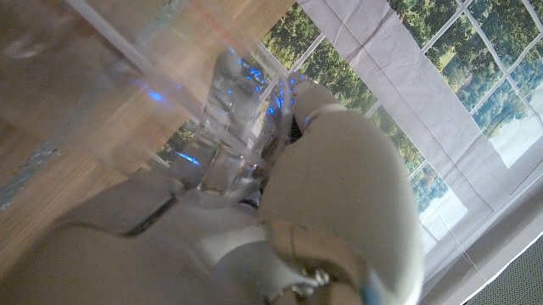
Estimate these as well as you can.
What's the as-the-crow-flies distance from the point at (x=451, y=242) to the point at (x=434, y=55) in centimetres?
46.9
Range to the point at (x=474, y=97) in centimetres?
47.6
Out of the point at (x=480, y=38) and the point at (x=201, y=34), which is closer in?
point at (x=201, y=34)
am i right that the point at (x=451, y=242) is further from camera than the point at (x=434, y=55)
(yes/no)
Yes.
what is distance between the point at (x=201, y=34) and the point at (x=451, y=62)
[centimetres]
57.2
